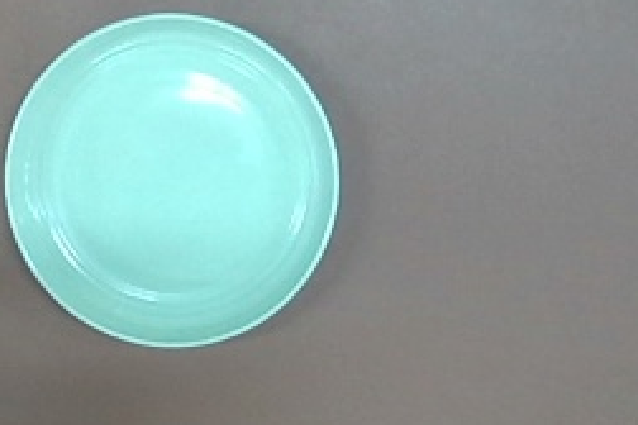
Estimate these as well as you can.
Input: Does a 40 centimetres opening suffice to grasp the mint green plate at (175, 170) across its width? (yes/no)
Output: Yes
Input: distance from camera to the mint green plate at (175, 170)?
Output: Approx. 60.2 centimetres
